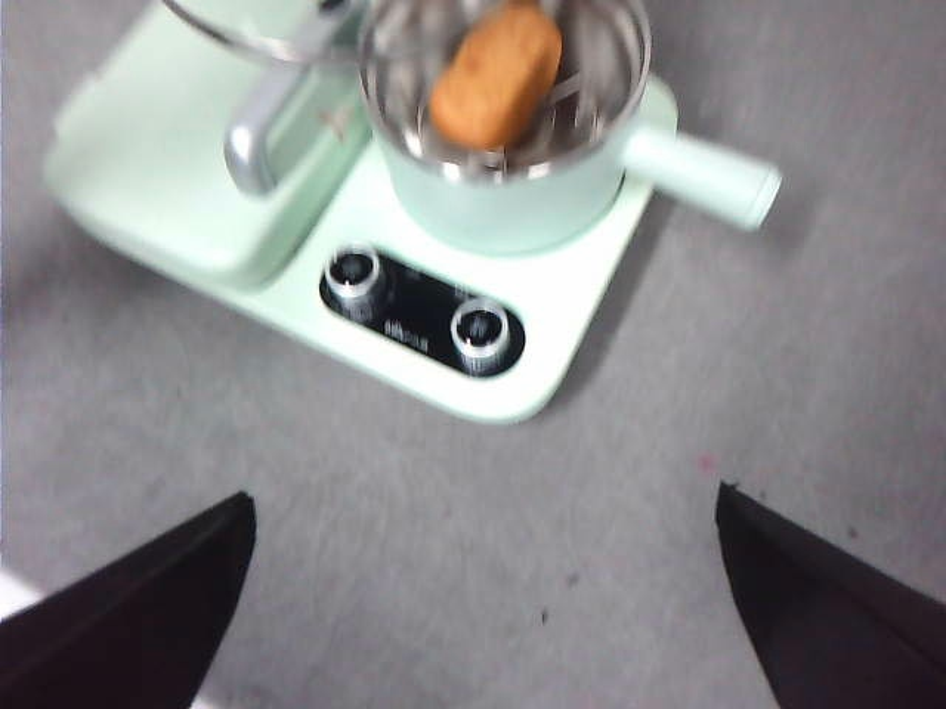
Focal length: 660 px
vertical gripper-frame offset to the potato?
(a) down by 3.2 inches
(b) up by 3.2 inches
(b) up by 3.2 inches

Is the potato beyond where the jaws end up after a 6 inches advance along their pointing direction?
(a) Yes
(b) No
(a) Yes

Please report the left/right offset of the potato from the gripper.
right by 0.2 inches

